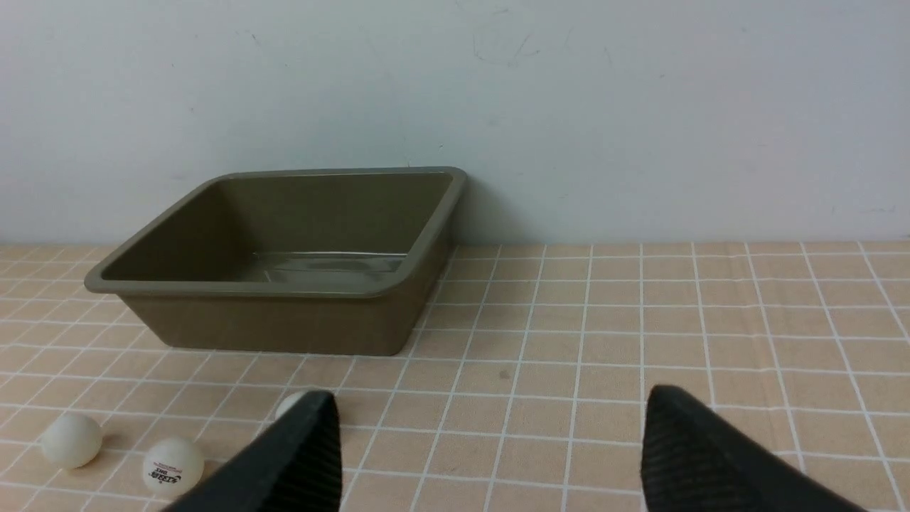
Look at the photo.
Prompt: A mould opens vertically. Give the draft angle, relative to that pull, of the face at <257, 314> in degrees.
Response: 15

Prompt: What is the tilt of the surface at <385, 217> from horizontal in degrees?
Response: 83

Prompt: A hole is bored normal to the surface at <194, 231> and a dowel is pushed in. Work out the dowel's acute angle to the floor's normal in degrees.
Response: 79

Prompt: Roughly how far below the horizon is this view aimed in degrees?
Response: 30

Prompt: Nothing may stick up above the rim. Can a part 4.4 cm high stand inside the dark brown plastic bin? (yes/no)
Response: Yes.

